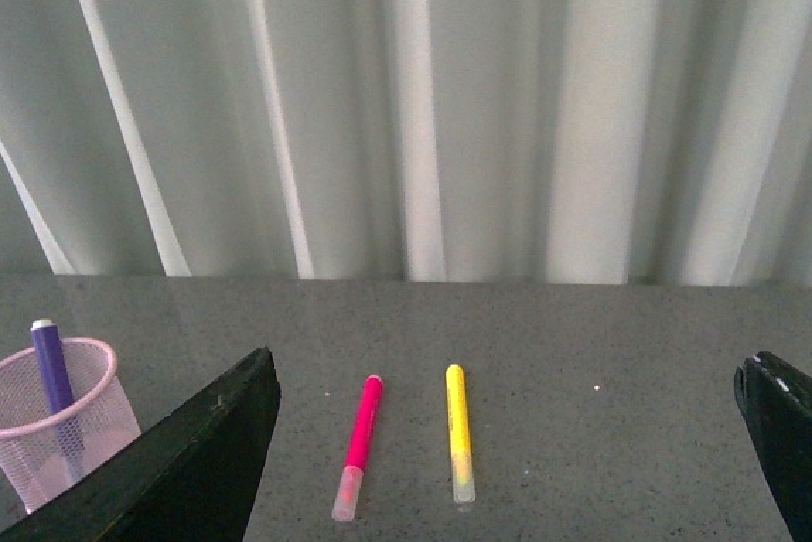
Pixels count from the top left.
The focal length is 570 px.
[INFO] the yellow marker at 457,408 L-R distance from jaws: 0.2 inches to the left
[INFO] the pink pen at 360,446 lateral side vs the fingertips: Left
[INFO] the pink pen at 360,446 up/down offset (gripper frame): 11.2 inches down
[INFO] the yellow marker at 457,408 z distance from camera: 18.4 inches
[INFO] the pink pen at 360,446 distance along gripper axis: 8.7 inches
[INFO] Wrist image vertical direction from the tool axis for the yellow marker at 457,408: Down
